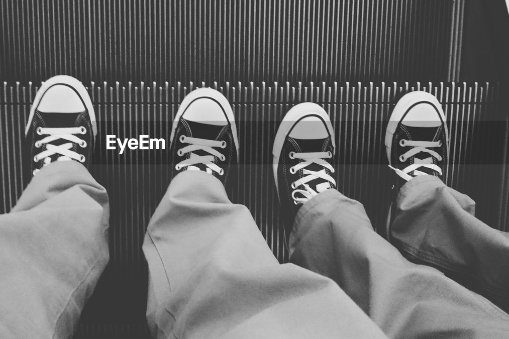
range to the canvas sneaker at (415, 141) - 73.7 cm
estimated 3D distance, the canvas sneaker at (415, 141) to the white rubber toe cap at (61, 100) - 53.6 cm
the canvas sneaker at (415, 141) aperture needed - 9.2 cm
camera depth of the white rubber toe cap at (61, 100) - 71.7 cm
